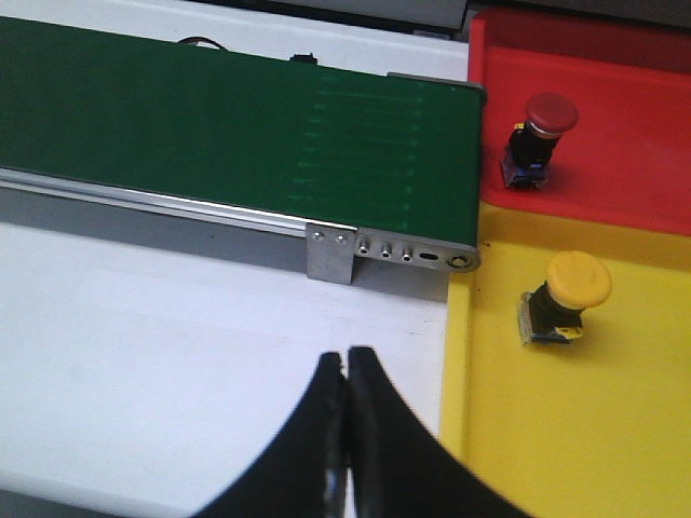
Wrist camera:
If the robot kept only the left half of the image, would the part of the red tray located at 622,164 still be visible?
no
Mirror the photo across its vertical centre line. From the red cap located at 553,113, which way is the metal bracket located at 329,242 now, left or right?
right
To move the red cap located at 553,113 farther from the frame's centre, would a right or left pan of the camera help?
left
